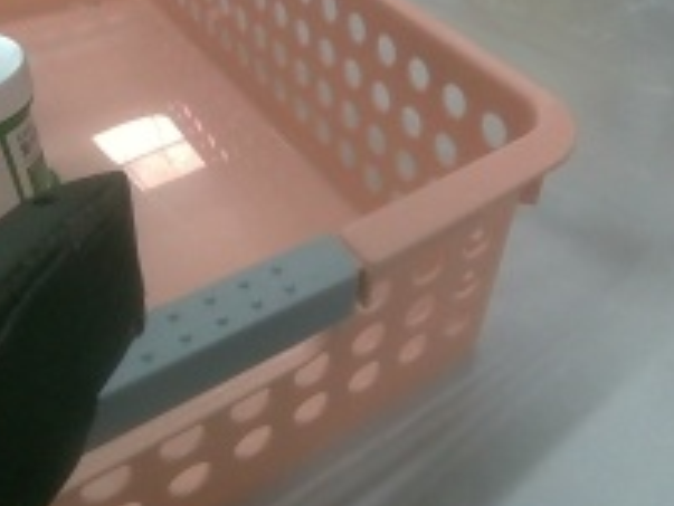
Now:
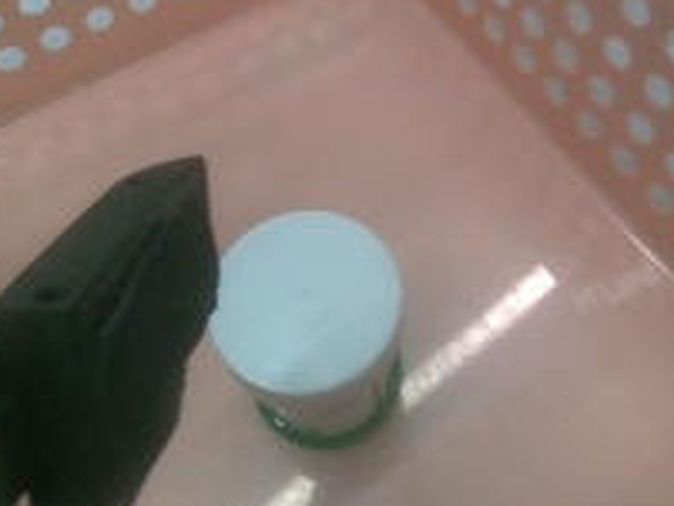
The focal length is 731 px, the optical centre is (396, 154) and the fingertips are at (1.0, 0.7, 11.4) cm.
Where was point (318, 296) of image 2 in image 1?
out of view
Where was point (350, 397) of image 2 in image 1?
out of view
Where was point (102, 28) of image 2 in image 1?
out of view
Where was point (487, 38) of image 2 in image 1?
[208, 33]
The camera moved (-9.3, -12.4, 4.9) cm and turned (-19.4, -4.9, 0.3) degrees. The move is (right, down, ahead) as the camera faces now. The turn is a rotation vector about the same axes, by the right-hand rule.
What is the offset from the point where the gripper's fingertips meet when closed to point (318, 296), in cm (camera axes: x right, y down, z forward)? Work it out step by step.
In image 1: out of view, so can't triangulate
Depth by eye ~ 15.0 cm
Right of the camera = (x - centre x) * depth / focal length = (318 - 396) * 15.0 / 731 = -1.6 cm
Down from the camera = (y - centre y) * depth / focal length = (296 - 154) * 15.0 / 731 = 2.9 cm
From the fingertips = (right, down, depth) - fingertips = (-1.6, 2.9, 15.0) - (1.0, 0.7, 11.4) = (-2.6, 2.2, 3.6) cm
Between the fingers? no
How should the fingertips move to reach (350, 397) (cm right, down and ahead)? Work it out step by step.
In image 1: out of view, so can't triangulate
Depth by eye ~ 15.3 cm
Right of the camera = (x - centre x) * depth / focal length = (350 - 396) * 15.3 / 731 = -1.0 cm
Down from the camera = (y - centre y) * depth / focal length = (397 - 154) * 15.3 / 731 = 5.1 cm
From the fingertips = (right, down, depth) - fingertips = (-1.0, 5.1, 15.3) - (1.0, 0.7, 11.4) = (-2.0, 4.4, 3.9) cm
Between the fingers? no
